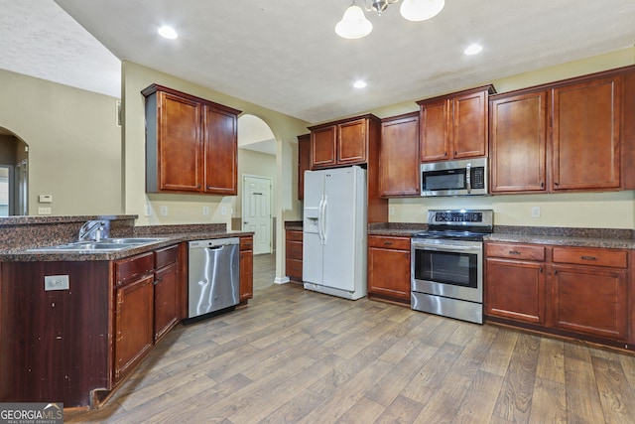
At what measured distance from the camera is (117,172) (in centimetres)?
478

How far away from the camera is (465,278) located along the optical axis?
3.15m

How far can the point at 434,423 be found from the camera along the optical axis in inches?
64.2

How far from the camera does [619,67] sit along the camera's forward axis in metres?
2.78

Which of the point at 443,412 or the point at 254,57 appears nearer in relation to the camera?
the point at 443,412

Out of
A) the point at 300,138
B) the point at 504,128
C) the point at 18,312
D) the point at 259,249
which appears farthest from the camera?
the point at 259,249

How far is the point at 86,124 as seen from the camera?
176 inches

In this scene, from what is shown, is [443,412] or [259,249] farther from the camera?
[259,249]

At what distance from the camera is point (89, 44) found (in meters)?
3.12

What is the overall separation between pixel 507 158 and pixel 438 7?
218 cm

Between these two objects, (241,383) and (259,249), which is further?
(259,249)

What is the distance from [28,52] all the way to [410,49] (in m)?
4.18

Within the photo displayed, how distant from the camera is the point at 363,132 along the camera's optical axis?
3.99 m

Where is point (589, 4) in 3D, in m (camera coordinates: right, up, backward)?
(2.00, 1.52, -2.16)

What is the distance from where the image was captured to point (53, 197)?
165 inches

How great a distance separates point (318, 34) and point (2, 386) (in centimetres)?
325

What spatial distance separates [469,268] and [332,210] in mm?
1782

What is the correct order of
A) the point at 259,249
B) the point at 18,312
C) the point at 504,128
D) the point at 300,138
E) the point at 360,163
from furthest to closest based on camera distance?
the point at 259,249 → the point at 300,138 → the point at 360,163 → the point at 504,128 → the point at 18,312

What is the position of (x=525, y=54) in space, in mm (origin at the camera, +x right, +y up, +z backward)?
(2016, 1530, -2861)

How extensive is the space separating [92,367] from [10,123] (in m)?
4.02

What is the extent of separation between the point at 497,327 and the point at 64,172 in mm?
5894

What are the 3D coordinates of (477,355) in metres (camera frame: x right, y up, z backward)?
(1.30, -1.17, -2.39)

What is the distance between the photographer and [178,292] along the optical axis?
113 inches
